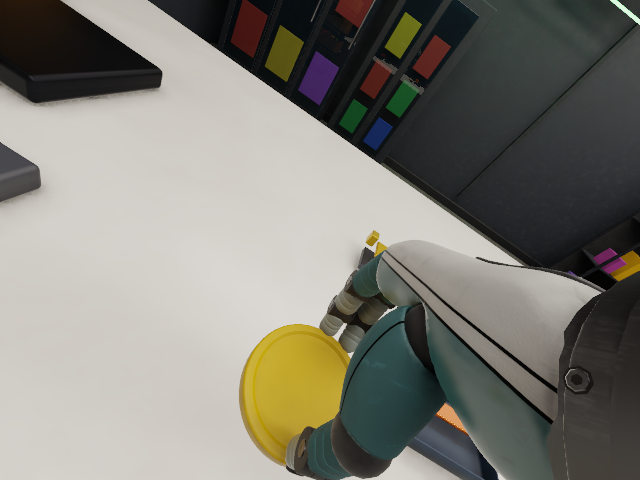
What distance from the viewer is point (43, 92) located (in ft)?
1.556

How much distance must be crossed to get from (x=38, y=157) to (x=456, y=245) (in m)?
1.094

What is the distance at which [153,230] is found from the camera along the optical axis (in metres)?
0.433

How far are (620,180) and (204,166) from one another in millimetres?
5031

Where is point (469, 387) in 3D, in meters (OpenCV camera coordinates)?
(0.031, 0.031, 0.060)

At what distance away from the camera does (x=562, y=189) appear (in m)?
3.794

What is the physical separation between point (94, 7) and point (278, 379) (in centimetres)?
119.9

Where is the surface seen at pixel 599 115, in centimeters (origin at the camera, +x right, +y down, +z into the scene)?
(324.1, -144.4, 329.4)

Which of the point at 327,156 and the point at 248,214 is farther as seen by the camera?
the point at 327,156

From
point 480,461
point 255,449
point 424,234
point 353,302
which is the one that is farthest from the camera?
point 424,234

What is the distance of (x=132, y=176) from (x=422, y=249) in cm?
52.8

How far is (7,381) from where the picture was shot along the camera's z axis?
0.254 m

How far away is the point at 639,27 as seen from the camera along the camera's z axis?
2.822 meters

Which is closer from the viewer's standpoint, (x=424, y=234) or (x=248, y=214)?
(x=248, y=214)

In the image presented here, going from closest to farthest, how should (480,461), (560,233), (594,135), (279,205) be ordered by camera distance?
(480,461) < (279,205) < (594,135) < (560,233)

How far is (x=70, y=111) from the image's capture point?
20.11 inches

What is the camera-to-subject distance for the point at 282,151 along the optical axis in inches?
32.46

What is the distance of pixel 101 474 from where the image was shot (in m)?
0.246

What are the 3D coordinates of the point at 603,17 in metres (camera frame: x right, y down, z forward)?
(2.879, -2.260, 2.886)

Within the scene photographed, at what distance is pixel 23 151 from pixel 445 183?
443.7 cm

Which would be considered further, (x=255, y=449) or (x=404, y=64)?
(x=404, y=64)

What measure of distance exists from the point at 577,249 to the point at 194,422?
5029 millimetres

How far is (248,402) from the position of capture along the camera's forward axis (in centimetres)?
14.8
